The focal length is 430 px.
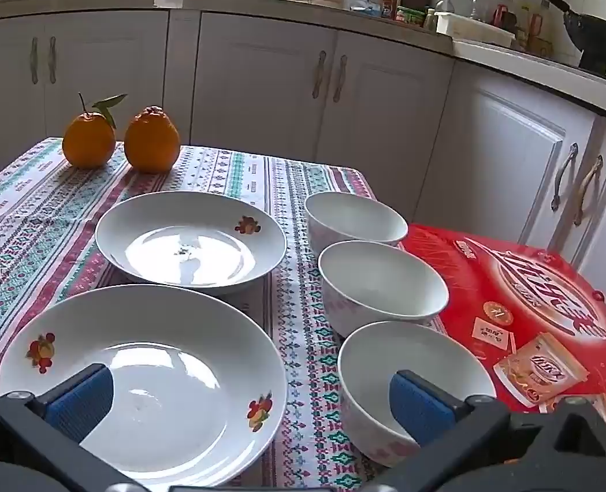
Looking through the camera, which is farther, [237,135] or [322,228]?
[237,135]

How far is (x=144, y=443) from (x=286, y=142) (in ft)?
3.714

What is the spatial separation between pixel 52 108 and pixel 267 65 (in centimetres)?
65.2

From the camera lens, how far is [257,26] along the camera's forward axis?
108.0 centimetres

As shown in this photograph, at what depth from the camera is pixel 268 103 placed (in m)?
1.200

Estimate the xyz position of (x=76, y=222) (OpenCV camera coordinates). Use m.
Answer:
(-0.249, -0.029, 0.430)

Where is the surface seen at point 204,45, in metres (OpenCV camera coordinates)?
(-0.260, -0.563, 1.085)

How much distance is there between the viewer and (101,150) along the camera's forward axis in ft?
1.816

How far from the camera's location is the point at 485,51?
0.952m

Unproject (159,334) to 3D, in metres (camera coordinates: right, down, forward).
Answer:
(-0.106, 0.065, 0.302)

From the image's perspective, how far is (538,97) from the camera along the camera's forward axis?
0.819 m

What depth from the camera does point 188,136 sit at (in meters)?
1.215

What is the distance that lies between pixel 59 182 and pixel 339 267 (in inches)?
15.66

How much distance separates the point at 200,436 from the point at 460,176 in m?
1.108

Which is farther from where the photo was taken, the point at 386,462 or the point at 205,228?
the point at 205,228

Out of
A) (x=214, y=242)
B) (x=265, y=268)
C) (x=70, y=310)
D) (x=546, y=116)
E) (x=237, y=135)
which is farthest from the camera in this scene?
(x=237, y=135)

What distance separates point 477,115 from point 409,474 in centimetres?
118.6

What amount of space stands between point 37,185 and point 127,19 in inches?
29.78

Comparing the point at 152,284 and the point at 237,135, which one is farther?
the point at 237,135

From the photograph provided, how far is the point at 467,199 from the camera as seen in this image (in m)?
1.126

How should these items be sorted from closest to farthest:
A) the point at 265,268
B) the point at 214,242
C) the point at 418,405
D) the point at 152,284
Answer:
the point at 418,405
the point at 152,284
the point at 265,268
the point at 214,242

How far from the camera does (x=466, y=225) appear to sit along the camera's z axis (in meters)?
1.117

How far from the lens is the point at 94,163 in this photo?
0.558 m
